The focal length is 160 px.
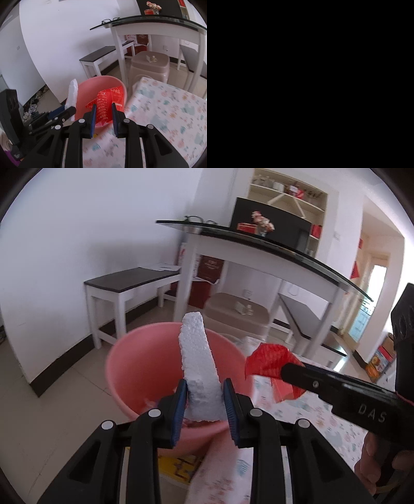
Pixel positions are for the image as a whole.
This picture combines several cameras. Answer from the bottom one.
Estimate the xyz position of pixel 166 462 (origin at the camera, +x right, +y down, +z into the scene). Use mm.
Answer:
(-89, 268, 281)

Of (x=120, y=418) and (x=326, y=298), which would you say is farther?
(x=120, y=418)

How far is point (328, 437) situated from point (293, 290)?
1563mm

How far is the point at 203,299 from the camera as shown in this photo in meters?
1.657

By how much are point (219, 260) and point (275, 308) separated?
0.727 meters

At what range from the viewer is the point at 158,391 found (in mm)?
349

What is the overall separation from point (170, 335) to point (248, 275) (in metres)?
1.546

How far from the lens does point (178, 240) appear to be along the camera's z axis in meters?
1.392

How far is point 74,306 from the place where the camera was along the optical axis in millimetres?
632

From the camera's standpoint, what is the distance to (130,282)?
701 mm

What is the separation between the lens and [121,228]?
2.278 ft

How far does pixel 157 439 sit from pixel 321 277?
24.95 inches

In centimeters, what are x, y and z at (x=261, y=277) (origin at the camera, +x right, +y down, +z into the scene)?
(60.2, -71.1, 154.2)

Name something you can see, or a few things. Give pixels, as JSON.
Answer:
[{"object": "tiled floor", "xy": [64, 387]}]

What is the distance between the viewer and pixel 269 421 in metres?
0.070

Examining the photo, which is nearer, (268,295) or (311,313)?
(311,313)

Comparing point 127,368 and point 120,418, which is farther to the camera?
point 120,418

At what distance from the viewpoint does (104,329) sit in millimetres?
928
